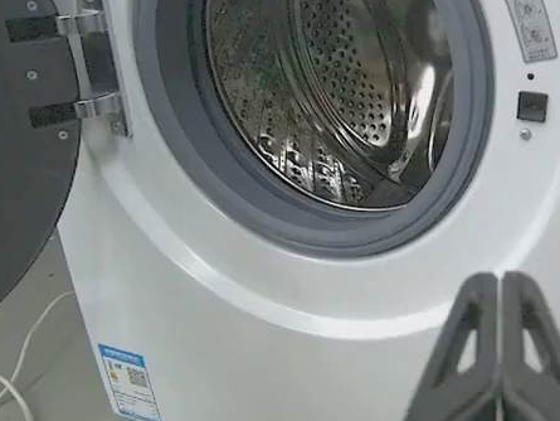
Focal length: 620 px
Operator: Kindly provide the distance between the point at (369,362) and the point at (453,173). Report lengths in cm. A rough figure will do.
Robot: approx 22 cm
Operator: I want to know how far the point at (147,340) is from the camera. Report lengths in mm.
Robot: 775 mm, roughly.
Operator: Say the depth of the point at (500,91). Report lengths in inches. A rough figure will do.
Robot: About 18 in from the camera.
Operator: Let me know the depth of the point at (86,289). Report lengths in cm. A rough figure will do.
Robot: About 79 cm from the camera.
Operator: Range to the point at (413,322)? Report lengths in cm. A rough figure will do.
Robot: Depth: 57 cm.
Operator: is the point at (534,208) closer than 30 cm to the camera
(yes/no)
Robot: No.
